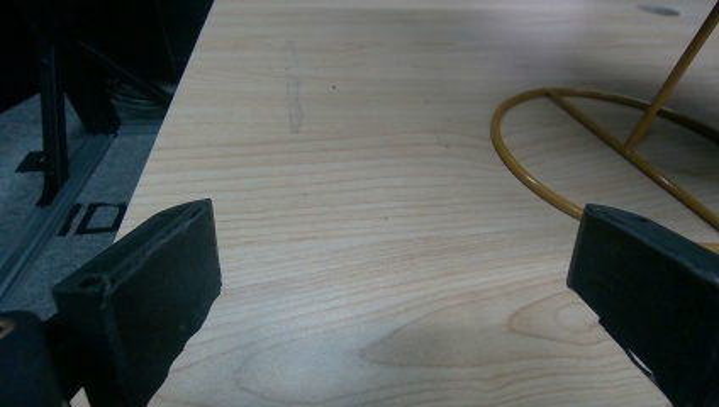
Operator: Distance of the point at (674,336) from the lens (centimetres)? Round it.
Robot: 6 cm
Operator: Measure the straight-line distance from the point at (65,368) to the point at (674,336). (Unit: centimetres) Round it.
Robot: 10 cm
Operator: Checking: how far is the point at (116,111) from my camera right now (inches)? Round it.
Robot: 46 in
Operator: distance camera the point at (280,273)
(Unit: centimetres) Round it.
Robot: 15 cm
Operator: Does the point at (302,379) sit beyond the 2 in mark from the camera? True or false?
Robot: true
